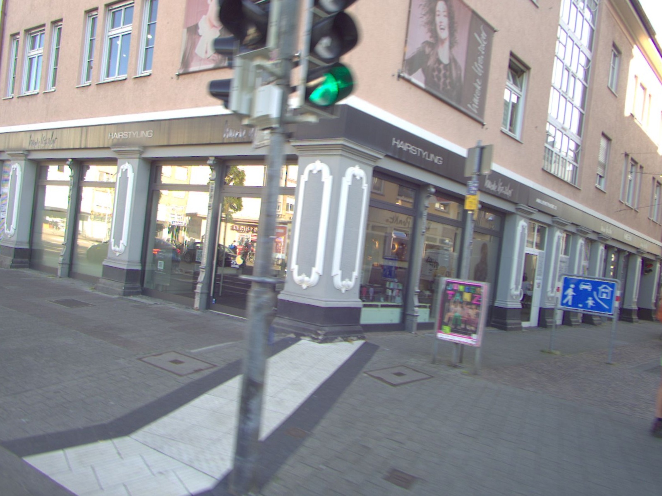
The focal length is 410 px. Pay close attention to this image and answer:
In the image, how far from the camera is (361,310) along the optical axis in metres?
7.10

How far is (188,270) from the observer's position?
10807mm

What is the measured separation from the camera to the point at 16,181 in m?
11.3

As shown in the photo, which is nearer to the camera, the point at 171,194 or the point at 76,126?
the point at 171,194

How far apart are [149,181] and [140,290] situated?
7.92ft

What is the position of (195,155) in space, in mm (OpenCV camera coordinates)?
(-2782, -1822, 8280)

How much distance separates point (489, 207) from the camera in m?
10.6

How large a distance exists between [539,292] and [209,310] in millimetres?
9870

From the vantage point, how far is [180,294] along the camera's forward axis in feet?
33.2

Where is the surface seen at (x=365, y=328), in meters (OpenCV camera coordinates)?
(0.64, 1.47, 7.73)

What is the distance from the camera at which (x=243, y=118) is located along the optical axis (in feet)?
8.49

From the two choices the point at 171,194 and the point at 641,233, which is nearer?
the point at 171,194

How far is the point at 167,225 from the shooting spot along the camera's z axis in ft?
29.7

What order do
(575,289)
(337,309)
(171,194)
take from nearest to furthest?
1. (337,309)
2. (575,289)
3. (171,194)

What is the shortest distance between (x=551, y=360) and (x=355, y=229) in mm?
4234

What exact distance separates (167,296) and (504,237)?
8652 mm

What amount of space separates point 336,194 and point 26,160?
10013 millimetres

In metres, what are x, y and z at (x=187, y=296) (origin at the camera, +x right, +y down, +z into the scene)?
(-3.10, 1.00, 8.64)

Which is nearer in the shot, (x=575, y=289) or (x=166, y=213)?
(x=575, y=289)

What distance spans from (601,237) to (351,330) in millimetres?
12941

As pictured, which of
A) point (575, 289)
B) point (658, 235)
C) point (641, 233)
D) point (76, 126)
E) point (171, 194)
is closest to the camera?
point (575, 289)

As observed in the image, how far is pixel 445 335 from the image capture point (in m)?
6.06

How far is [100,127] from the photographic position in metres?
9.61
